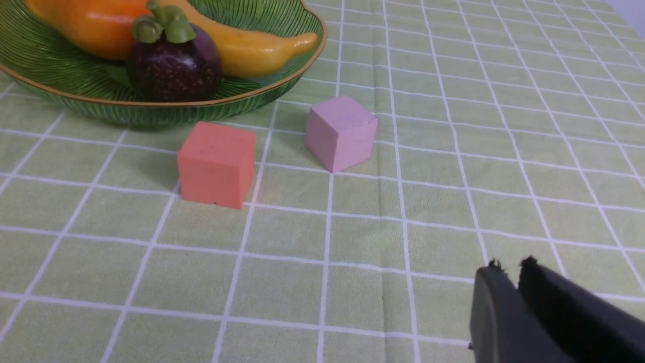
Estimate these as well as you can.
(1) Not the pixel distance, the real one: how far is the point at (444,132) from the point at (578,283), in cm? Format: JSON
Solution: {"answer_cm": 14.8}
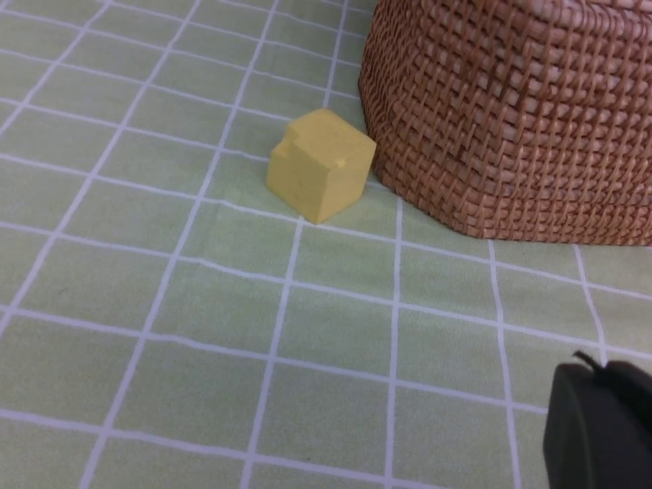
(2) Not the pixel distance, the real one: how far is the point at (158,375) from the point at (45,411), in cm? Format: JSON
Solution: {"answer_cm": 3.5}
